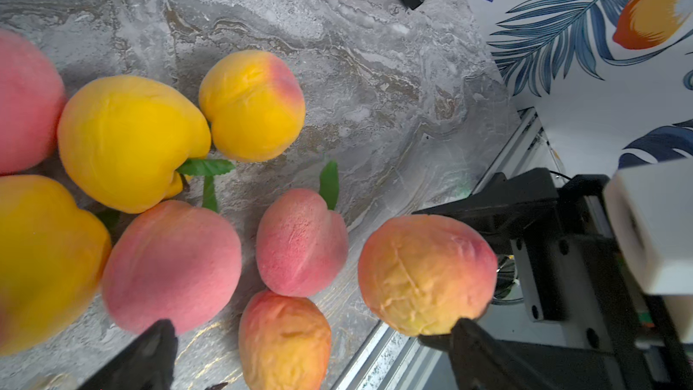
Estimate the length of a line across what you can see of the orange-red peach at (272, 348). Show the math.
Physical size ~ 6.4 cm
Endpoints: (239, 341), (328, 361)
Apparent size = sqrt((328 - 239)**2 + (361 - 341)**2) = 91 px
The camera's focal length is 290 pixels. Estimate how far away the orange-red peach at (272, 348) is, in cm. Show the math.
Distance from the camera = focal length * physical size / apparent size = 290 * 6.4 / 91 = 20.4 cm
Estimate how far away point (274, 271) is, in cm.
19.3
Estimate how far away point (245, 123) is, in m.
0.198
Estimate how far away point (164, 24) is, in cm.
23.7
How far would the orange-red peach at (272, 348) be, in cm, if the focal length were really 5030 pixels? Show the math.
Distance from the camera = focal length * physical size / apparent size = 5030 * 6.4 / 91 = 353.8 cm
